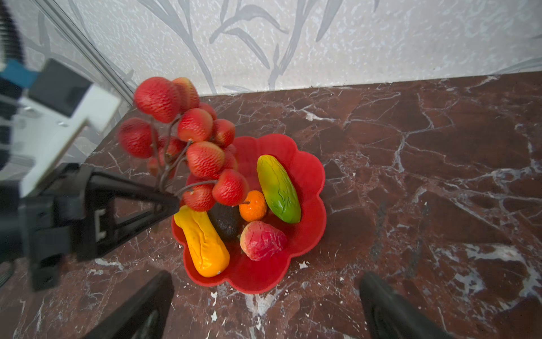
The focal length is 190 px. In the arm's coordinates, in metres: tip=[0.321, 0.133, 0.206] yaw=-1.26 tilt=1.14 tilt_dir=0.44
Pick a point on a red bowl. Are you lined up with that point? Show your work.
Red bowl: pixel (253, 277)
Spot straight below the gripper: (305, 308)
Offset right in the image ≈ -0.060 m
Offset up in the image ≈ 0.031 m
Image right, in the arm's axes = (cos(yaw), sin(yaw)) = (cos(-1.26), sin(-1.26)) = (0.306, -0.952)
Image up, in the arm's axes = (-sin(yaw), cos(yaw)) = (0.952, 0.306)
Move = offset right * image right + offset up * image up = -0.060 * (0.306, -0.952) + 0.031 * (0.952, 0.306) = (0.011, 0.067) m
Goal = tip + move = (0.321, 0.133) + (0.011, 0.067) = (0.332, 0.200) m
Distance to move = sqrt(0.011^2 + 0.067^2) = 0.068 m
Lined up (within 0.02 m)? 0.068 >= 0.02, so no
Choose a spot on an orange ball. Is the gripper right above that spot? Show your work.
Orange ball: pixel (253, 211)
Spot straight below the gripper: (305, 308)
Offset right in the image ≈ -0.062 m
Offset up in the image ≈ 0.120 m
Image right, in the arm's axes = (cos(yaw), sin(yaw)) = (cos(-1.26), sin(-1.26)) = (0.306, -0.952)
Image up, in the arm's axes = (-sin(yaw), cos(yaw)) = (0.952, 0.306)
Move = offset right * image right + offset up * image up = -0.062 * (0.306, -0.952) + 0.120 * (0.952, 0.306) = (0.095, 0.096) m
Goal = tip + move = (0.321, 0.133) + (0.095, 0.096) = (0.416, 0.229) m
Distance to move = sqrt(0.095^2 + 0.096^2) = 0.135 m
Lined up (within 0.02 m)? 0.135 >= 0.02, so no
